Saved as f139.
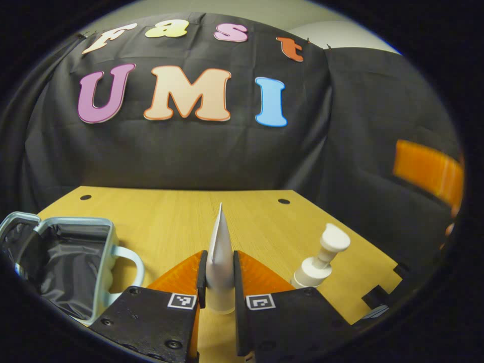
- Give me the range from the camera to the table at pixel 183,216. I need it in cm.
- 44.3cm
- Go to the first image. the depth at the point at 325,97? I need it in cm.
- 76.6cm
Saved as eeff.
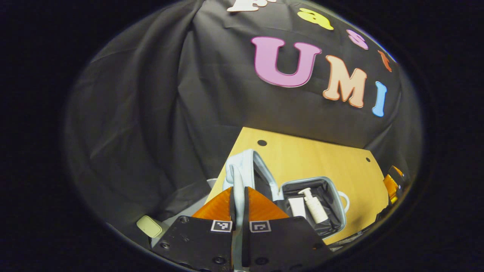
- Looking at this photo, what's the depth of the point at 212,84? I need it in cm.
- 59.4cm
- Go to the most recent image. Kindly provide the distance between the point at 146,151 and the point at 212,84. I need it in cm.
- 54.5cm
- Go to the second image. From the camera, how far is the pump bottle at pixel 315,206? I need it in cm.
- 28.6cm
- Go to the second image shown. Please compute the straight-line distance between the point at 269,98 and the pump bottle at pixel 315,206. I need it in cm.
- 58.6cm
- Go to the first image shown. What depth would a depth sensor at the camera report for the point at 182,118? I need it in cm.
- 55.2cm
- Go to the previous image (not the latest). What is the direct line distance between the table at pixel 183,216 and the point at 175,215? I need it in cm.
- 2.5cm
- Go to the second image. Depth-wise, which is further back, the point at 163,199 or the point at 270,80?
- the point at 163,199
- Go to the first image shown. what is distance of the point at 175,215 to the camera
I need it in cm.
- 43.8cm
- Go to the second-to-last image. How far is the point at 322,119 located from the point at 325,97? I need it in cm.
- 18.3cm
